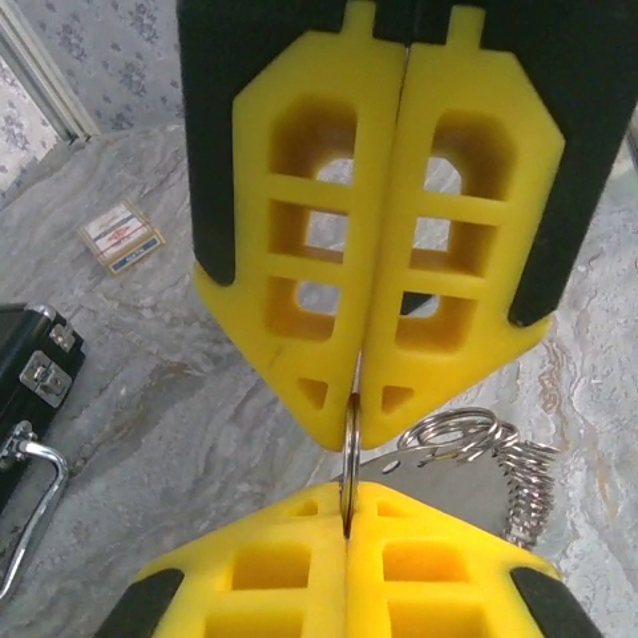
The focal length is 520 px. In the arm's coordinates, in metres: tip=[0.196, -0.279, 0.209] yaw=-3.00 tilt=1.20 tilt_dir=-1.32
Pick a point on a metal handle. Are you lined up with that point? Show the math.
Metal handle: pixel (40, 520)
Where the gripper would land if lowered vertically: below the image
Gap right in the image ~ -0.251 m
Gap up in the image ~ 0.091 m
Image right, in the arm's axes = (cos(yaw), sin(yaw)) = (cos(-3.00), sin(-3.00)) = (-0.990, -0.141)
Image up, in the arm's axes = (-sin(yaw), cos(yaw)) = (0.141, -0.990)
Move = gap right * image right + gap up * image up = -0.251 * (-0.990, -0.141) + 0.091 * (0.141, -0.990) = (0.261, -0.055) m
Goal = tip + move = (0.196, -0.279) + (0.261, -0.055) = (0.457, -0.334) m
Distance to move = sqrt(0.261**2 + (-0.055)**2) = 0.267 m
Lined up (within 0.02 m)? 0.267 >= 0.02, so no
